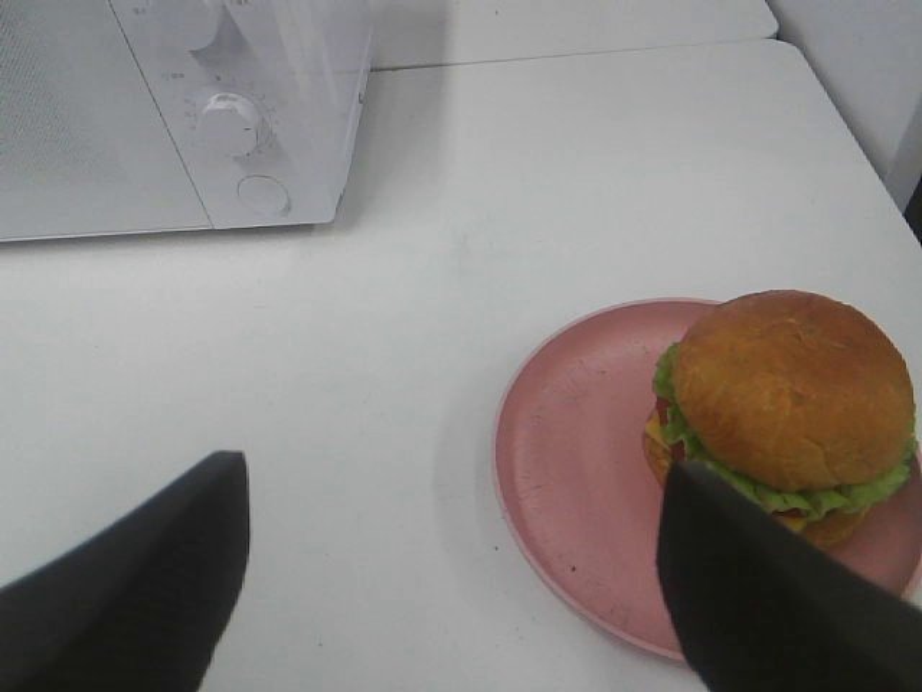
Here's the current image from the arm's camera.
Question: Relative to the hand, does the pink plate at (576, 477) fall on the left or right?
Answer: right

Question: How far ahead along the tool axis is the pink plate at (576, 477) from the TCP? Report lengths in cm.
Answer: 22.2

